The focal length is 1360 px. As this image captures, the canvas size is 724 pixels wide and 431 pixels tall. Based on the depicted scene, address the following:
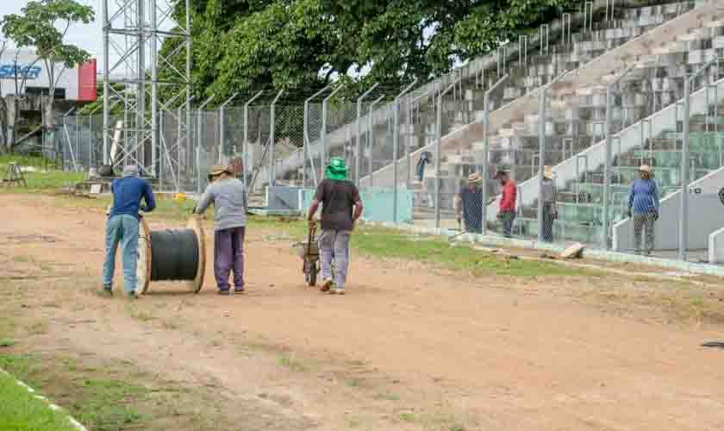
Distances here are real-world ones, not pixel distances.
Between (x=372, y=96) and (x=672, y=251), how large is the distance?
72.8 feet

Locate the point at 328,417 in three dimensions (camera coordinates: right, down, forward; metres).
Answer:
(-0.24, 1.49, 10.05)

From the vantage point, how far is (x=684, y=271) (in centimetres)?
2236

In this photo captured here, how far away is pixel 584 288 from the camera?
65.0 ft

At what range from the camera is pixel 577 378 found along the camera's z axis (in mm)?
11805

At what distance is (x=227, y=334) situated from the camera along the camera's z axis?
1417 cm

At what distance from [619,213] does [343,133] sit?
11.1 m

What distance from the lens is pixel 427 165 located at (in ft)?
120

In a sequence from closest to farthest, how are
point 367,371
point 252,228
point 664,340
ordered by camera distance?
point 367,371 → point 664,340 → point 252,228

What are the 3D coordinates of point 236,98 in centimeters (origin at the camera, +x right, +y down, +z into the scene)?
(-457, -425, 4959)

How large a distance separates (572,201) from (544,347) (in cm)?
1511

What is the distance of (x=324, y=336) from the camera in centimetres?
1412

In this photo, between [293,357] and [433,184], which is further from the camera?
[433,184]

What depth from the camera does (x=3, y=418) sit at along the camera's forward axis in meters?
9.05

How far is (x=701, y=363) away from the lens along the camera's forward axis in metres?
12.9

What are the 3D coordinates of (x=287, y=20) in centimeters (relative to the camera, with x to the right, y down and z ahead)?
(-259, -678, 4731)

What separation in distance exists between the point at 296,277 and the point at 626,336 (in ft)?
22.4

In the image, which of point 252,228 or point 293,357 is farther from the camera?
point 252,228

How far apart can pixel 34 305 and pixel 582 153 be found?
50.9ft

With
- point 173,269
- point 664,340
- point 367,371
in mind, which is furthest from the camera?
point 173,269

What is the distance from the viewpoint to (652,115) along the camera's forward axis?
29203 millimetres

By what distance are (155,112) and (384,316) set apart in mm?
30234
